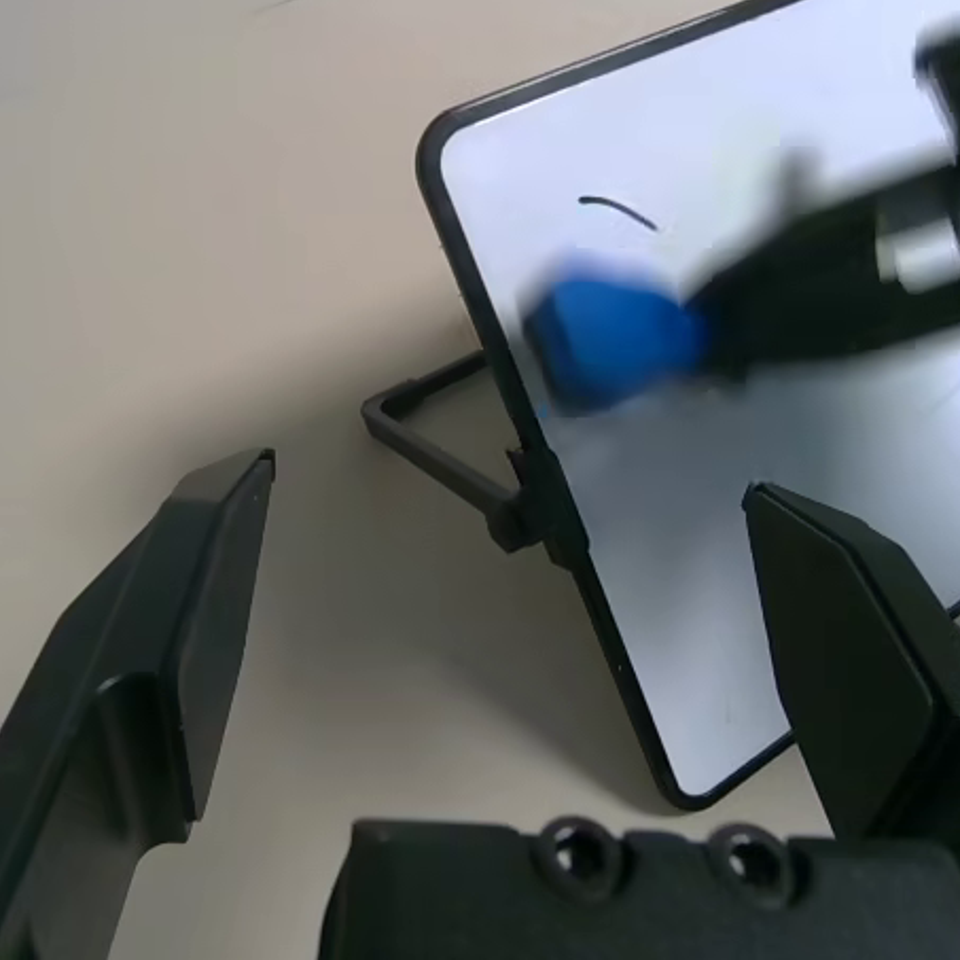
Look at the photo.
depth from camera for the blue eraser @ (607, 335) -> 200 millimetres.
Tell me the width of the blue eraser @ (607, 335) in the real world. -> 38 millimetres.
